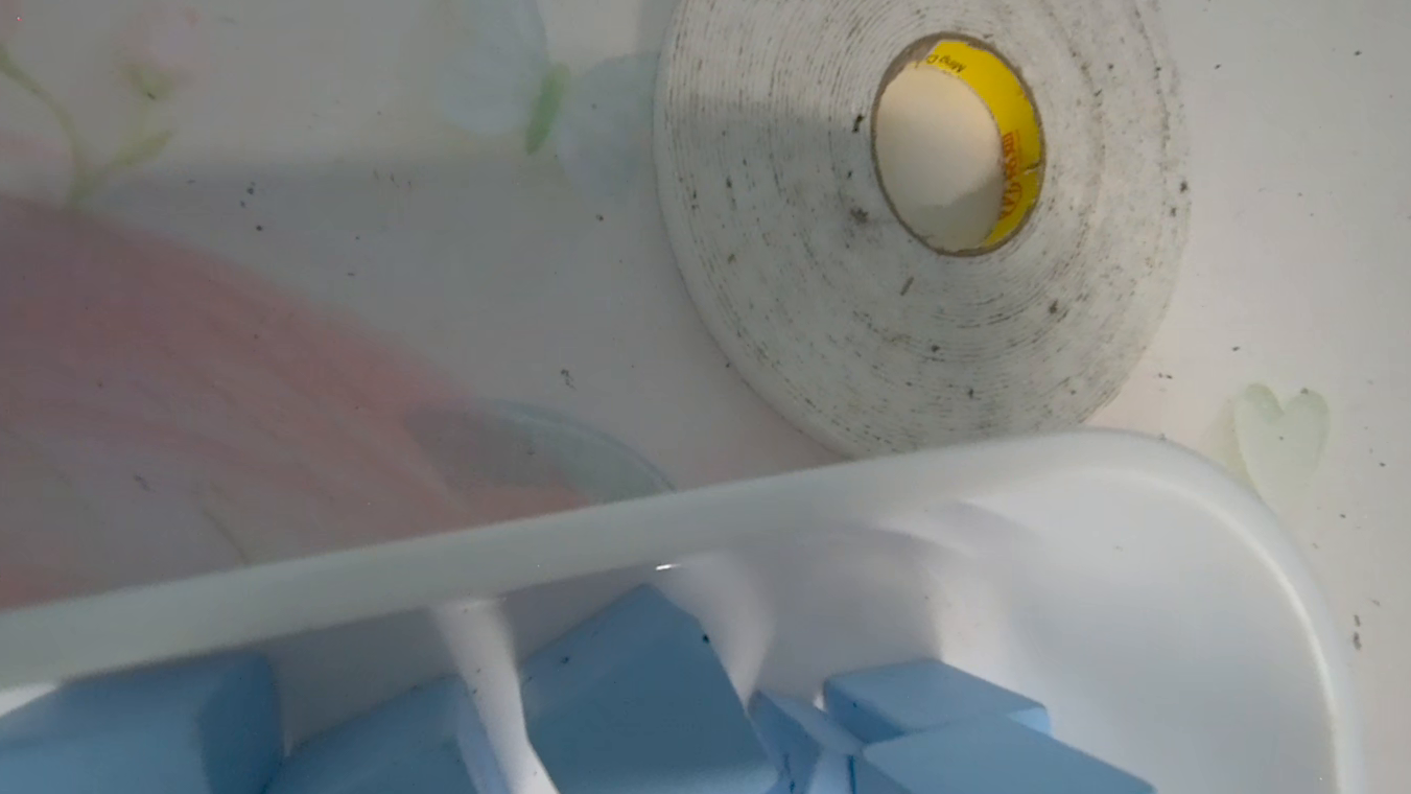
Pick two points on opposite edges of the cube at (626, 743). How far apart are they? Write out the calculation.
Real span ≈ 2.9 cm
Edge pixels: (555, 784), (731, 684)
Span in pixels = √((731 - 555)² + (784 - 684)²) = 202 px
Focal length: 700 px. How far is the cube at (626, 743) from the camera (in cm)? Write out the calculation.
Distance from the camera = focal length · real span / span in pixels = 700 · 2.9 / 202 = 10.0 cm
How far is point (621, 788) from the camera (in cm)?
10.4
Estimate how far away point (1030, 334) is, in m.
0.15
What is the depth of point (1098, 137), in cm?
15.8
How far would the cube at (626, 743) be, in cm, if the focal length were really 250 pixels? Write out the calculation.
Distance from the camera = focal length · real span / span in pixels = 250 · 2.9 / 202 = 3.6 cm
